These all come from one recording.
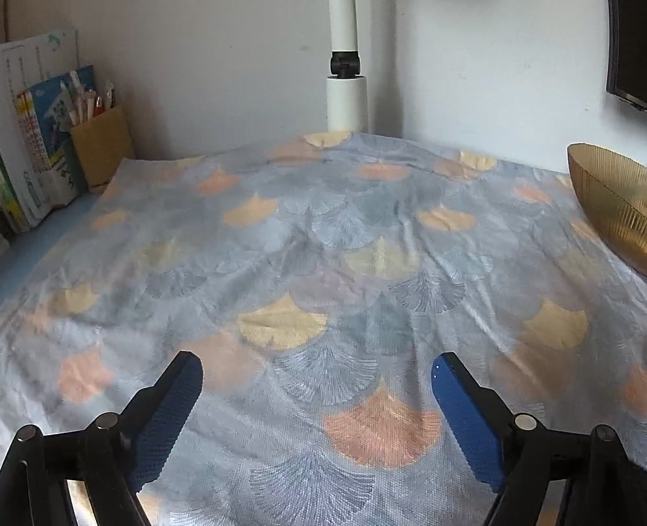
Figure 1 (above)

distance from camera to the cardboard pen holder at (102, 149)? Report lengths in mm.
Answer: Roughly 381 millimetres
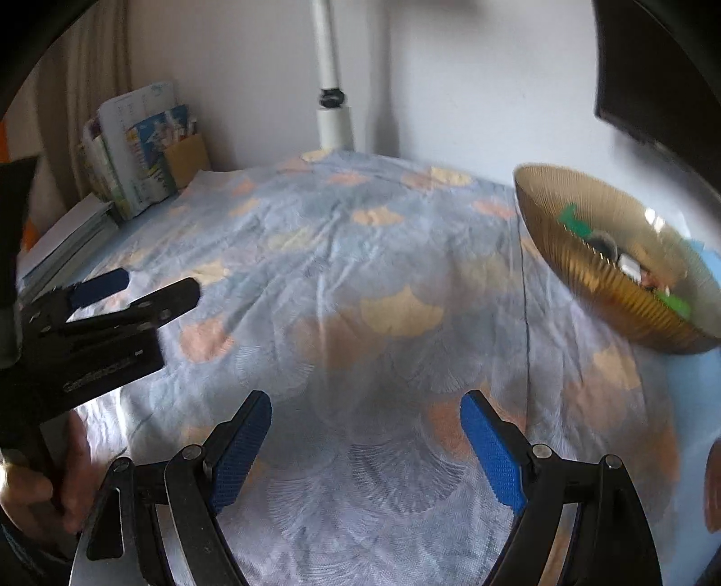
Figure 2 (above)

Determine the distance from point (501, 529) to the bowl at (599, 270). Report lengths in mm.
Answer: Roughly 145 millimetres
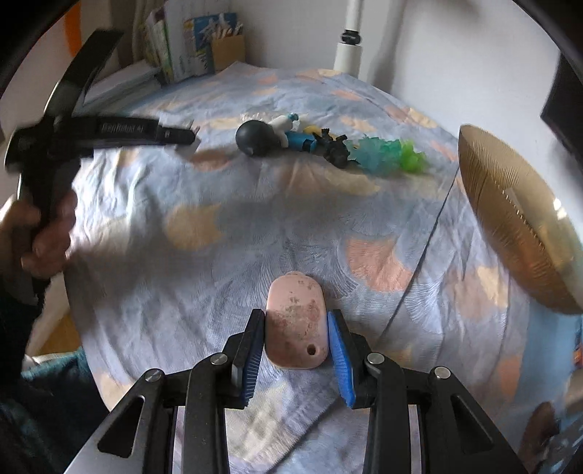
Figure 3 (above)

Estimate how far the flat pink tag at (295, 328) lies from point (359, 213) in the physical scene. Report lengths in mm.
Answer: Roughly 111 millimetres
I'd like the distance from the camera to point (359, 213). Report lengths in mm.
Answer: Roughly 176 millimetres
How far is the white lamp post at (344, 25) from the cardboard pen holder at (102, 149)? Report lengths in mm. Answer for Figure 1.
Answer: Roughly 386 millimetres
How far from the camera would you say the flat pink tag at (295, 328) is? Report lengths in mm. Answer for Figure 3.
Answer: Roughly 111 millimetres
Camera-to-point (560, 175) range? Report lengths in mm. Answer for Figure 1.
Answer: Roughly 364 millimetres
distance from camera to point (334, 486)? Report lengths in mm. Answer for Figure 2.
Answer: Roughly 114 millimetres
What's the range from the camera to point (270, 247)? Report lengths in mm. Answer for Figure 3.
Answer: Roughly 155 millimetres
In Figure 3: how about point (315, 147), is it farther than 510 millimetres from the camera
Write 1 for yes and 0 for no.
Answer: 0
